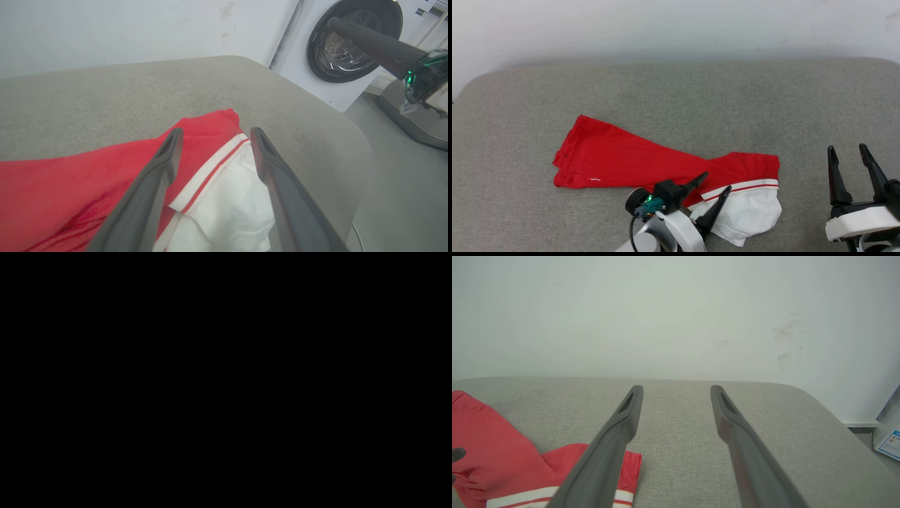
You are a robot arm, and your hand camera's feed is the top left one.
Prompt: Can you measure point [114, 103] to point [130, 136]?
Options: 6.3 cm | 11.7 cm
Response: 6.3 cm

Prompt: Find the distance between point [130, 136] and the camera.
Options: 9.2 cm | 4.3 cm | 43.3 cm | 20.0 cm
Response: 20.0 cm

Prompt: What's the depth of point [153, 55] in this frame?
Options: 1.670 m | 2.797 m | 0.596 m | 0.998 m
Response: 0.596 m

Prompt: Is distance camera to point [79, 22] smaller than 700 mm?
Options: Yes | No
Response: Yes

